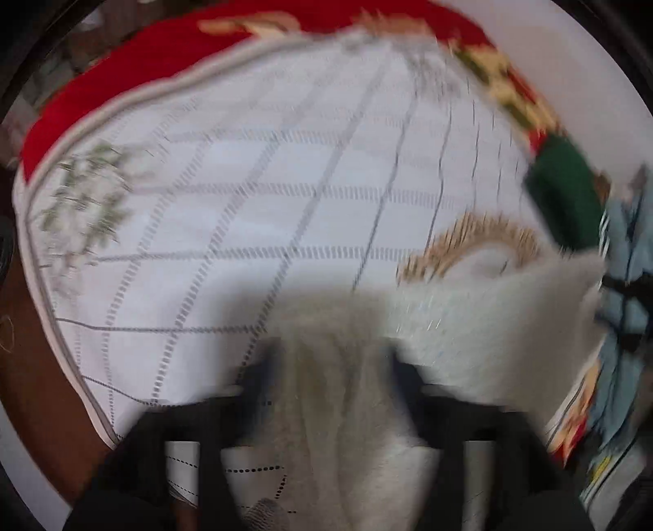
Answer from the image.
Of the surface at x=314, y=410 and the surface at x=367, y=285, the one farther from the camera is the surface at x=367, y=285.
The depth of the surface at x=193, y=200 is 7 inches.
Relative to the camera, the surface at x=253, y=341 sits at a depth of 7 inches.
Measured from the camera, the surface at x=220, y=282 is 7 inches away.
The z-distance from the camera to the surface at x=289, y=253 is 7 inches.
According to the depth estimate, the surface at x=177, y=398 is 6 inches from the camera.
